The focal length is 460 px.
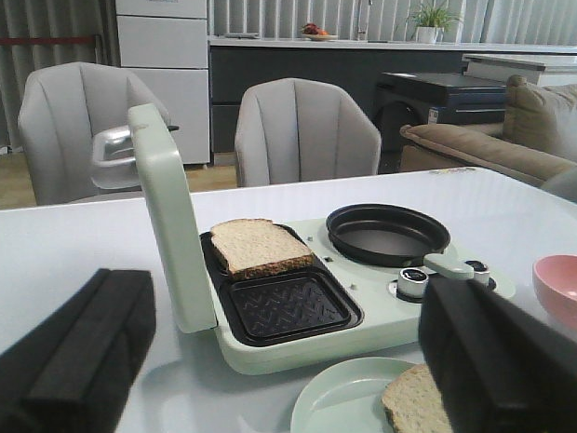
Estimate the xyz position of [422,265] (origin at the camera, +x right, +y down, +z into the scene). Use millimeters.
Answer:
(165, 61, 569)

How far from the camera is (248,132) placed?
1.347 m

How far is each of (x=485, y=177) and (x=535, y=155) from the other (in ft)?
1.873

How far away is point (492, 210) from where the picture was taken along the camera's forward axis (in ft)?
2.983

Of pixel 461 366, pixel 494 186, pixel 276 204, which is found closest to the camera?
pixel 461 366

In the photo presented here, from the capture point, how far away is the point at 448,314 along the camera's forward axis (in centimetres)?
9.2

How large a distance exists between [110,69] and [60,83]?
0.585ft

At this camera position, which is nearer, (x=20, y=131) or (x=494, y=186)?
(x=494, y=186)

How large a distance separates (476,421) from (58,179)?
165.3 cm

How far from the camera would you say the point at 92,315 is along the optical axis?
0.291ft

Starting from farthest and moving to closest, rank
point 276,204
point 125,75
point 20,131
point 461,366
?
point 125,75, point 20,131, point 276,204, point 461,366

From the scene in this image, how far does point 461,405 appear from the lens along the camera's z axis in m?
0.085

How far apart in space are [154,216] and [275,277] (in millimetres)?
230

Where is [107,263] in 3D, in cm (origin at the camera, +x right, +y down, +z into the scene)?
(-26.0, 6.7, 66.2)

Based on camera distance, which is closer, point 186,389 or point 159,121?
point 159,121

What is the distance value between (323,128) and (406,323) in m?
1.069

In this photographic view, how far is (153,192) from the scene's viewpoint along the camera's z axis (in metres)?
0.316

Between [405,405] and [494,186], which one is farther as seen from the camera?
[494,186]

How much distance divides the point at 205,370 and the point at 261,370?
7.6 cm

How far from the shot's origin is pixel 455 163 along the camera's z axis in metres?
1.793

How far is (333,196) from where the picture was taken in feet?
3.100

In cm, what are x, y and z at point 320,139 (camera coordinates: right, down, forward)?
(10.4, -25.1, 147.3)

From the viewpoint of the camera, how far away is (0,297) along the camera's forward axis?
1.886 ft
